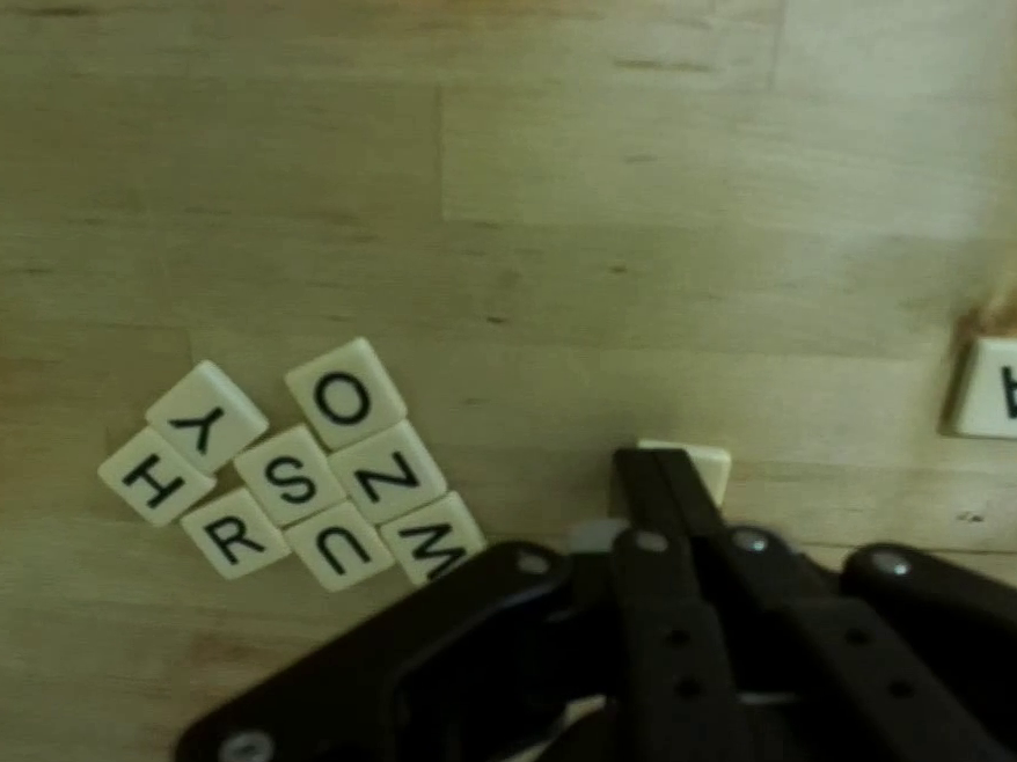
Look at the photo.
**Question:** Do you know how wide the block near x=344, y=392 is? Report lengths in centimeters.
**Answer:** 1.9 centimeters

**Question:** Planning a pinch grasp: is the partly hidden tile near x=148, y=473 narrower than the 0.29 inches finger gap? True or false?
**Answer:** False

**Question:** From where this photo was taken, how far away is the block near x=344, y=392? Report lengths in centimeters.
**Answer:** 16.7 centimeters

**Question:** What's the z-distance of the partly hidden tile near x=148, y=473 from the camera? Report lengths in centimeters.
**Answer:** 17.8 centimeters

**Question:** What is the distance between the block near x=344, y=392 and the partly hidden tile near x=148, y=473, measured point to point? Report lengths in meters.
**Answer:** 0.047 meters

